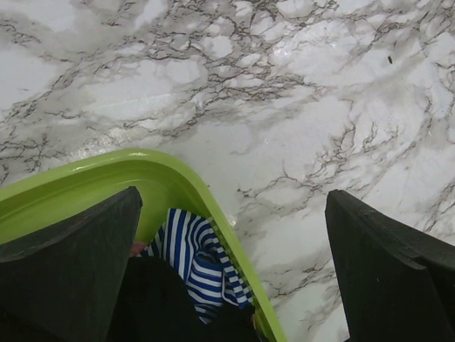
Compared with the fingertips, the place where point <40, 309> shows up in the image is lower.
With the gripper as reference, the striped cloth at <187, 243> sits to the left.
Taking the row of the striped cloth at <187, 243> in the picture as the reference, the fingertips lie above it.
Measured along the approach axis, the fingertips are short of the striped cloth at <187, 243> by 2.1 in.
